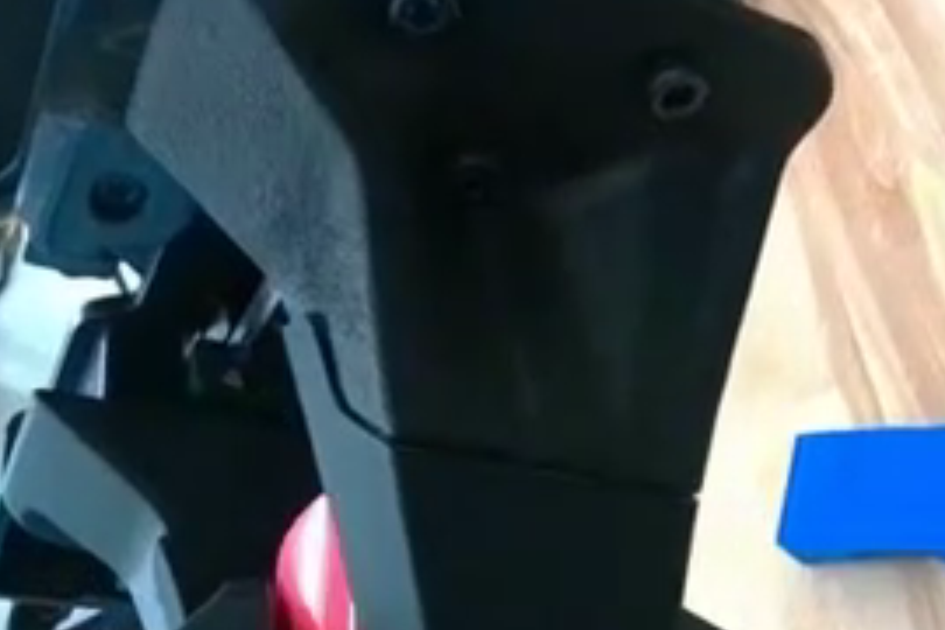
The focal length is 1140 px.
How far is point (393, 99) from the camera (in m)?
0.089
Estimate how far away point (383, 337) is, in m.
0.085
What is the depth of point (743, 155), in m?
0.102
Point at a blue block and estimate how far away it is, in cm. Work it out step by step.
Position in the image: (911, 488)
Edge pixels: (911, 554), (915, 428)
Size in pixels = √((915 − 911)² + (554 − 428)²) = 126 px
True size ≈ 3.3 cm
Depth = focal length × true size / size in pixels = 1140 × 3.3 / 126 = 29.9 cm
